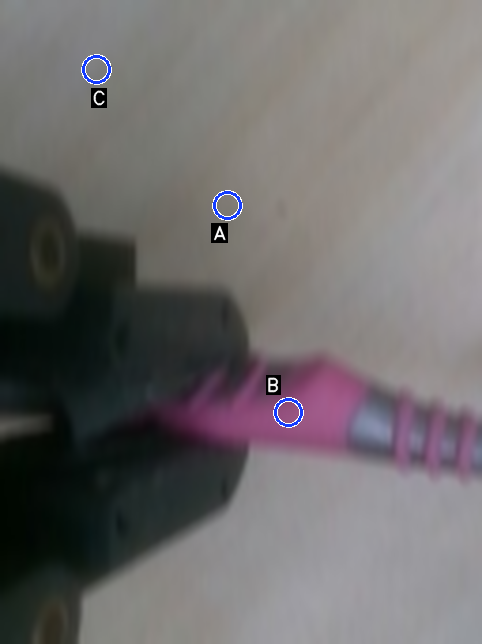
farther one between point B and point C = point C
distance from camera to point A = 13 cm
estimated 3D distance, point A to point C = 3 cm
